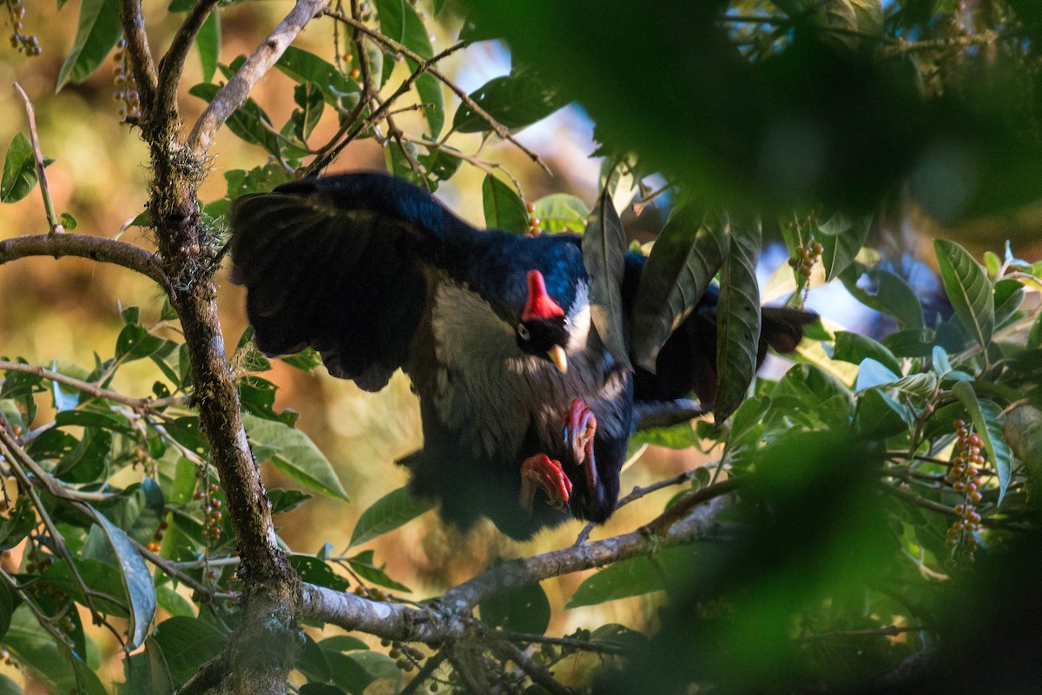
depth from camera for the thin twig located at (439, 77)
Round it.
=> 5 ft
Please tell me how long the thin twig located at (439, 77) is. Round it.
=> 1 ft
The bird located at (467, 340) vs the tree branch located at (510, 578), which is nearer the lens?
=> The tree branch
